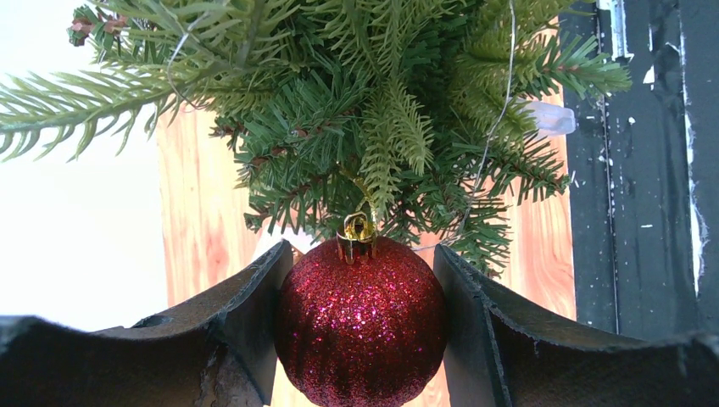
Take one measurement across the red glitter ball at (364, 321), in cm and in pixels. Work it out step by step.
Physical size ~ 5.1 cm
Opposite edges: (275, 321), (447, 321)
Apparent size = 447 - 275 = 172 px
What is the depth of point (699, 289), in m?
0.339
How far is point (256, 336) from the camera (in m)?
0.091
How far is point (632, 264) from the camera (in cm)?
36.6
